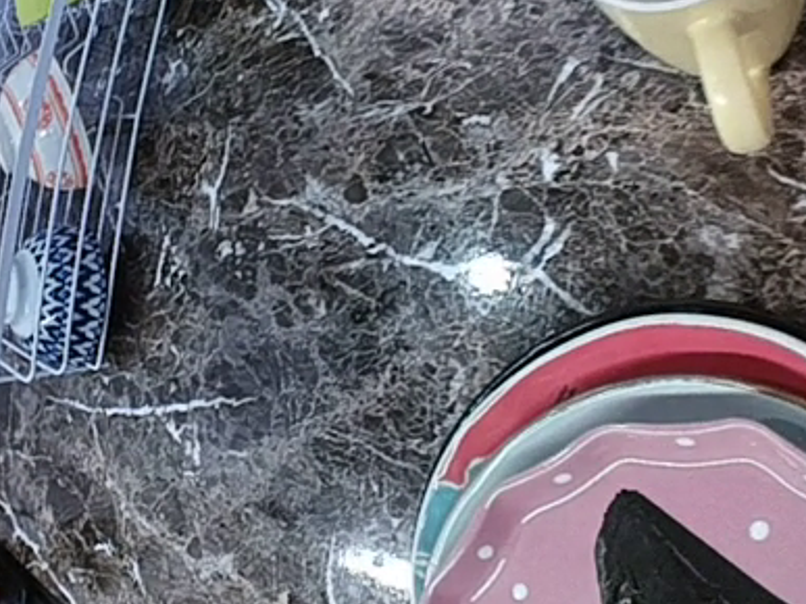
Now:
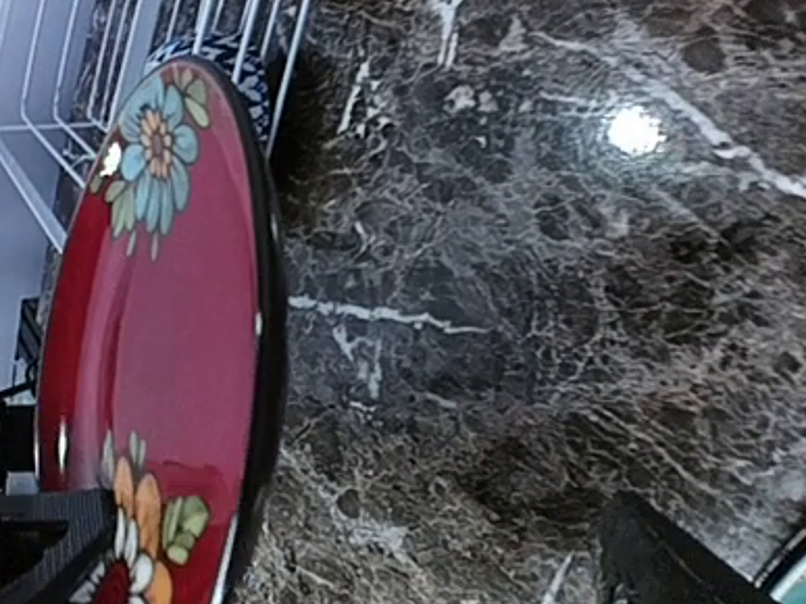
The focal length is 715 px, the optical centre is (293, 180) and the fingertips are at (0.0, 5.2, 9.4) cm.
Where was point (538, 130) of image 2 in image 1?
[269, 260]
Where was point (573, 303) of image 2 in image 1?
[302, 365]
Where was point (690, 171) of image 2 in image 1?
[355, 266]
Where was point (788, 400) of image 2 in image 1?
[434, 393]
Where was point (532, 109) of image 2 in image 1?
[264, 247]
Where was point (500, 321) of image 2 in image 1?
[263, 389]
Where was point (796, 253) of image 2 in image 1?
[420, 300]
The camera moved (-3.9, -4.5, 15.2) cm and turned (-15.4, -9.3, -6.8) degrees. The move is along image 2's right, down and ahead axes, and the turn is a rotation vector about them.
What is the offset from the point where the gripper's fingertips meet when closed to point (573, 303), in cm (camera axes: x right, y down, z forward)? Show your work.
Match in image 1: (302, 365)
Lens distortion: too large to triangulate
Depth by eye: about 24.7 cm
Right of the camera: about 10.3 cm
Down from the camera: about 4.5 cm
Offset = (right, down, depth) - fingertips = (10.3, 4.5, 24.7) - (0.0, 5.2, 9.4) = (10.3, -0.7, 15.3) cm
Between the fingers? no
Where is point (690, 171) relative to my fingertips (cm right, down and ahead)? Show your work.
Match in image 1: (355, 266)
Lens distortion: too large to triangulate
Depth by eye: about 21.5 cm
Right of the camera: about 13.4 cm
Down from the camera: about -0.3 cm
Offset = (right, down, depth) - fingertips = (13.4, -0.3, 21.5) - (0.0, 5.2, 9.4) = (13.4, -5.5, 12.1) cm
Between the fingers? no
